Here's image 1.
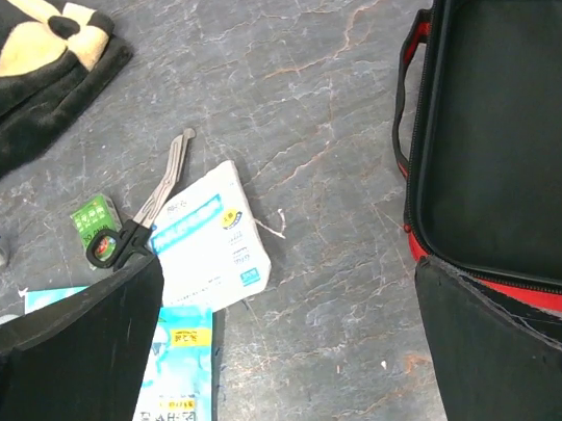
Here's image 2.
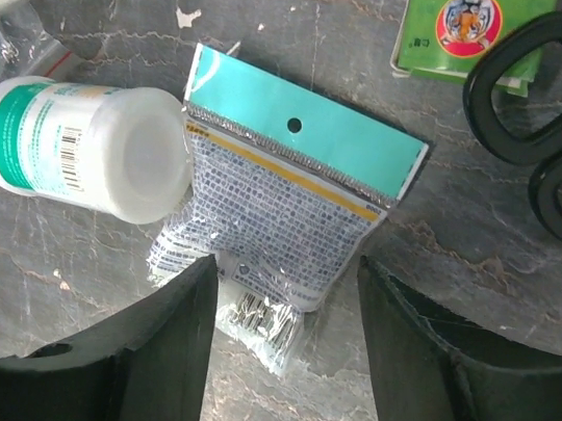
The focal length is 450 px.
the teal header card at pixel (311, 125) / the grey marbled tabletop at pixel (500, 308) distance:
8.1 centimetres
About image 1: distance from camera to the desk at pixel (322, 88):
39.0 centimetres
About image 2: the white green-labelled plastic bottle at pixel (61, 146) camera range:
14.1 centimetres
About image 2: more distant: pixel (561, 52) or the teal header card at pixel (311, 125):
the teal header card at pixel (311, 125)
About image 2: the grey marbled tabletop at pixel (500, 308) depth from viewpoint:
13.6 centimetres
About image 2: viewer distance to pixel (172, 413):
9.5 centimetres
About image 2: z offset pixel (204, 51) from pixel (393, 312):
4.4 centimetres
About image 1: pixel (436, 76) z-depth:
27.5 centimetres
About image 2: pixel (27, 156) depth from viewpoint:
14.9 centimetres
